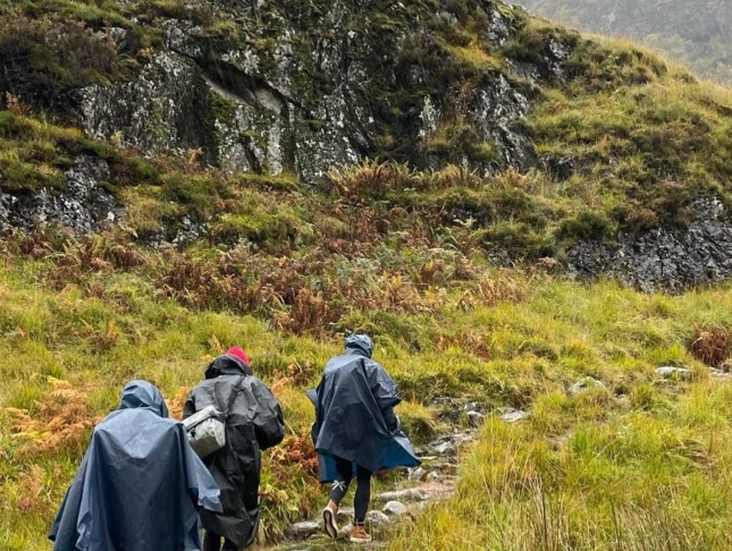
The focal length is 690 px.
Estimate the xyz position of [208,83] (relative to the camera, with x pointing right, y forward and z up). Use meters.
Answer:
(-3.82, 16.69, 4.66)

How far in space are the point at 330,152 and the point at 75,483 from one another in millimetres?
14283

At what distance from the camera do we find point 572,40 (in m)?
22.6

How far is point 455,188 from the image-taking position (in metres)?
17.0

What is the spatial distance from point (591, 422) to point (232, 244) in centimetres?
776

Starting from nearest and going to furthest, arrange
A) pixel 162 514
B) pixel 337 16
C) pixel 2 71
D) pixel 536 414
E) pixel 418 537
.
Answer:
pixel 162 514
pixel 418 537
pixel 536 414
pixel 2 71
pixel 337 16

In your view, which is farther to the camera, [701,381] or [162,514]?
[701,381]

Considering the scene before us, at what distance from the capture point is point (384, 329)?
11.2 metres

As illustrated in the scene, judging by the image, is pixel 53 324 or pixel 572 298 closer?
pixel 53 324

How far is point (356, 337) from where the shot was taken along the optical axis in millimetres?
6822

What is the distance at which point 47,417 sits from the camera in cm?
726

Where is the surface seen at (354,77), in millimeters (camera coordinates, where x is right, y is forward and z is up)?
(-309, 18589, 5325)

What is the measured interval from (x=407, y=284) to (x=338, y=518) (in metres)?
6.80

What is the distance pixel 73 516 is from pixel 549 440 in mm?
5780

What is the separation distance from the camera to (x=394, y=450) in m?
6.38

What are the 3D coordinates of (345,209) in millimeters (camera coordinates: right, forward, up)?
(-468, 15725, 1512)

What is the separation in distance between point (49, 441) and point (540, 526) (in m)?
4.73

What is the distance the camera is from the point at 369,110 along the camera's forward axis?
18.5 meters

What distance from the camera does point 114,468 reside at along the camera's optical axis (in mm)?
3464

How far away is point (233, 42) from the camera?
56.6 ft

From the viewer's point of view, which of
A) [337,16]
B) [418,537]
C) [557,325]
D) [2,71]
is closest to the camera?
[418,537]

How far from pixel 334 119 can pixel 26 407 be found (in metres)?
11.9

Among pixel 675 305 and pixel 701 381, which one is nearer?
pixel 701 381
